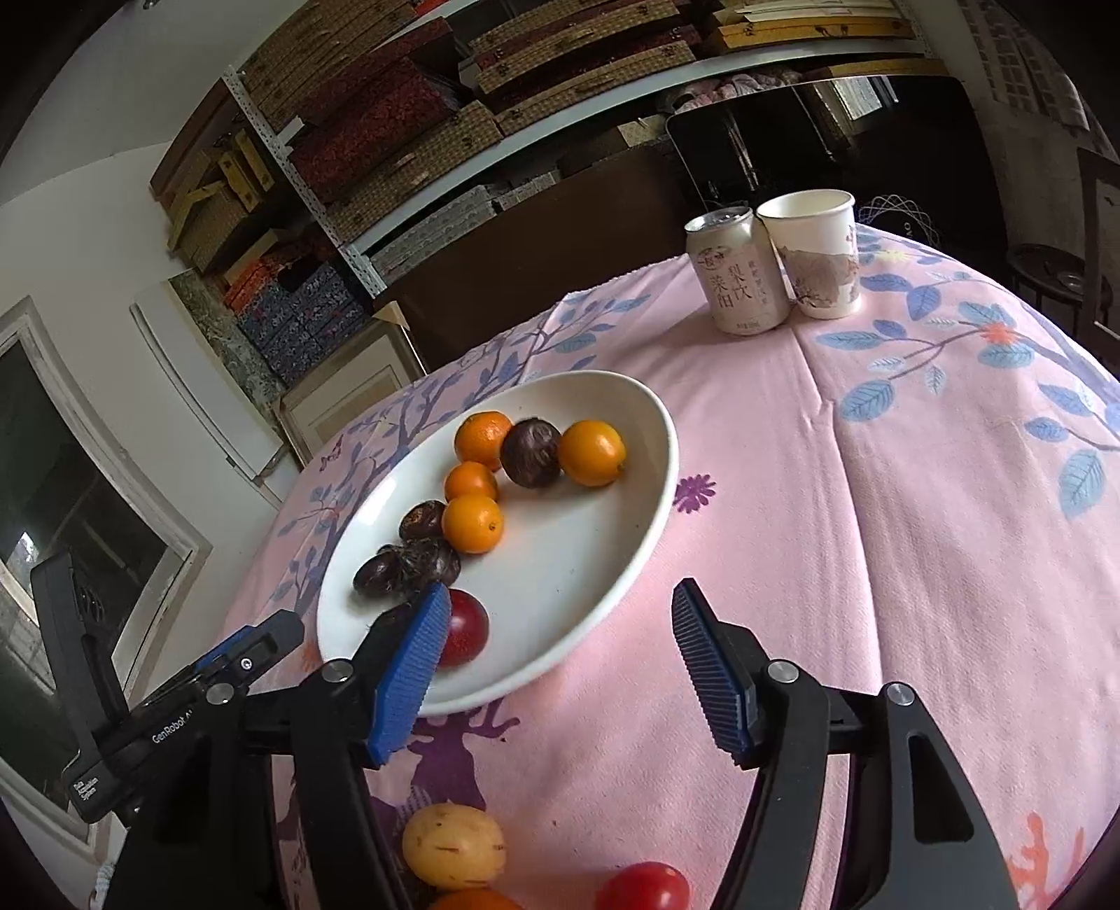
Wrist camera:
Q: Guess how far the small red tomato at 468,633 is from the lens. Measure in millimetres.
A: Approx. 182mm
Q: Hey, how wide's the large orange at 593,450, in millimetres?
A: Approx. 37mm
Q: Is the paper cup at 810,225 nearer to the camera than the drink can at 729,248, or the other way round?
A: The paper cup
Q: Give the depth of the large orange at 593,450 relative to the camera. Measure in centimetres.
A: Approx. 22.9cm
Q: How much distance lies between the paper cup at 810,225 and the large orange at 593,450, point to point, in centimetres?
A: Approx. 20.3cm
